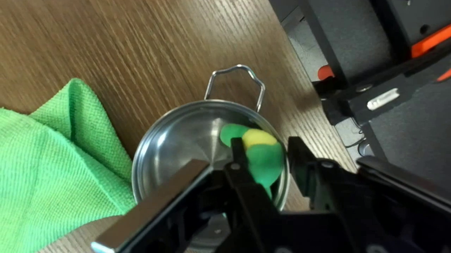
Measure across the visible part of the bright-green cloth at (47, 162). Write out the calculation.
True size ≈ 8.7 cm
Edges: (27, 115), (75, 229)
Apparent size = √((75 − 27)² + (229 − 115)²) = 124 px
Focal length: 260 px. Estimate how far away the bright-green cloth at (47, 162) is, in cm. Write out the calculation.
Depth = focal length × true size / apparent size = 260 × 8.7 / 124 = 18.2 cm
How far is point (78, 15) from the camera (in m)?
0.182
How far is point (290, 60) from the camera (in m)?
0.190
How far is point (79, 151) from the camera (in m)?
0.174
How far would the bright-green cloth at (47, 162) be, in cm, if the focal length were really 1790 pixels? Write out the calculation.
Depth = focal length × true size / apparent size = 1790 × 8.7 / 124 = 125.6 cm
